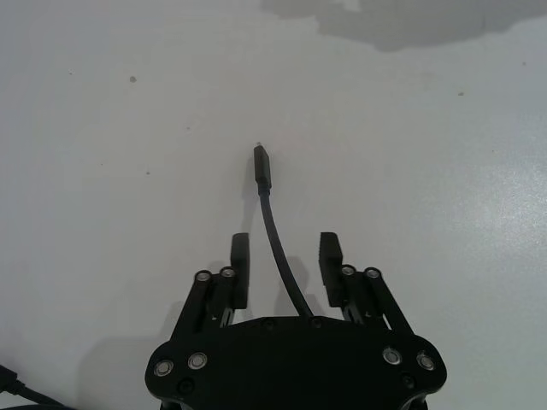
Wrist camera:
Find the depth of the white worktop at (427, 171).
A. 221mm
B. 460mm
A. 221mm
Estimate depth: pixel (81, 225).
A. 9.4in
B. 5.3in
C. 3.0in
A. 9.4in
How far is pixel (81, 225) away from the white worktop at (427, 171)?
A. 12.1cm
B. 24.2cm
B. 24.2cm
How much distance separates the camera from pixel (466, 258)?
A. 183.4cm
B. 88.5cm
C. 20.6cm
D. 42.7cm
C. 20.6cm
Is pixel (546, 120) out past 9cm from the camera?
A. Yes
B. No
A. Yes
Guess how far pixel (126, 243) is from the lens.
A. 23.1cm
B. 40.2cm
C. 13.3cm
A. 23.1cm
